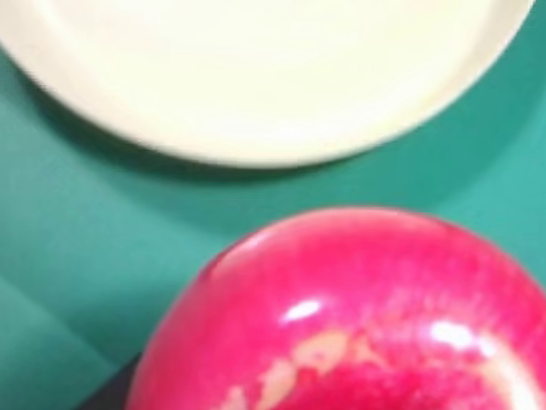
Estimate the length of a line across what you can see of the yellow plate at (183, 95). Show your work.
True size ≈ 15.9 cm
Opposite edges: (5, 50), (502, 50)
Size in pixels = 502 − 5 = 497 px
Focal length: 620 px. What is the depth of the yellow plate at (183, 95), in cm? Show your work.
Depth = focal length × true size ÷ size in pixels = 620 × 15.9 ÷ 497 = 19.8 cm
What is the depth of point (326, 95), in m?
0.212
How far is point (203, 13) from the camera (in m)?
0.214
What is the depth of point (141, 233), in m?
0.201
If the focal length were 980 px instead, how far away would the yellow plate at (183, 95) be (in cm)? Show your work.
Depth = focal length × true size ÷ size in pixels = 980 × 15.9 ÷ 497 = 31.4 cm
